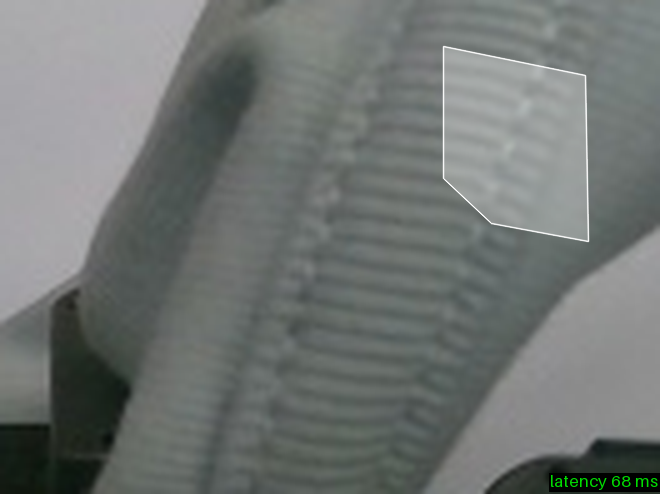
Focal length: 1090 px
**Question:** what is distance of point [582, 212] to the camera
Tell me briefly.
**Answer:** Somewhere near 7.0 cm.

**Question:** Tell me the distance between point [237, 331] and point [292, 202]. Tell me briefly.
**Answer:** About 0.9 cm, straight-line.

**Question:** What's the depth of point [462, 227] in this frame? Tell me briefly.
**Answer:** Roughly 6.7 cm from the viewpoint.

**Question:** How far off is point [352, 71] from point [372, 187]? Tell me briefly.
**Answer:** ~0.7 cm

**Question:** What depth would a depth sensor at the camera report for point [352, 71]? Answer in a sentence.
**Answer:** Its depth is about 6.8 cm.

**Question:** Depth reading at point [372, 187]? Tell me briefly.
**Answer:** Depth: 6.6 cm.

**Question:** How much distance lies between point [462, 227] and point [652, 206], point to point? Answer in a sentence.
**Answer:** I'd say 1.3 cm.

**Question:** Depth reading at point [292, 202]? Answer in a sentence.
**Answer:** Its depth is about 6.8 cm.

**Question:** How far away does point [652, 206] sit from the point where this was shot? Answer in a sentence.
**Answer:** It's about 7.3 cm away.

